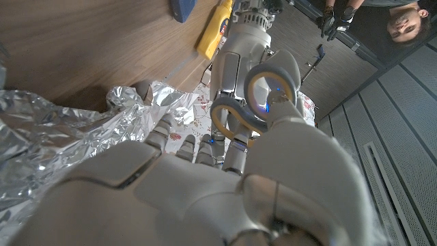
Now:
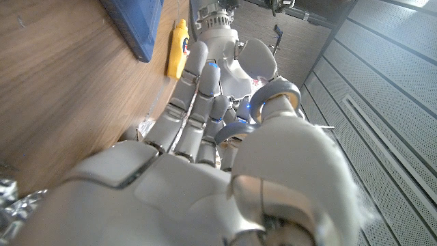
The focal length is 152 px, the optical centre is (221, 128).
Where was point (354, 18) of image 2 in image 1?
[406, 66]
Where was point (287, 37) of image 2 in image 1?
[328, 61]
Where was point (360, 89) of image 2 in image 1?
[387, 141]
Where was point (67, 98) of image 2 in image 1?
[87, 14]
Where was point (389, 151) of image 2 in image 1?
[396, 216]
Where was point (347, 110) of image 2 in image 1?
[365, 157]
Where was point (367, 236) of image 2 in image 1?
out of view
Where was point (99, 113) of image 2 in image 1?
[117, 49]
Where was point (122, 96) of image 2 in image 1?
[145, 45]
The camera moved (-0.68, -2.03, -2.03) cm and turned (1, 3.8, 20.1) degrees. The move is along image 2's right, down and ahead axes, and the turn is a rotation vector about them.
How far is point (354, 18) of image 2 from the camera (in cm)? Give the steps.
Same point in image 1: (406, 66)
Lens distortion: small, but non-square pixels can throw off triangulation
Estimated depth ≈ 165.5 cm
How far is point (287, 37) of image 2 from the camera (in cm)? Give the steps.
Same point in image 1: (328, 61)
Lens distortion: small, but non-square pixels can throw off triangulation
Estimated depth ≈ 189.4 cm
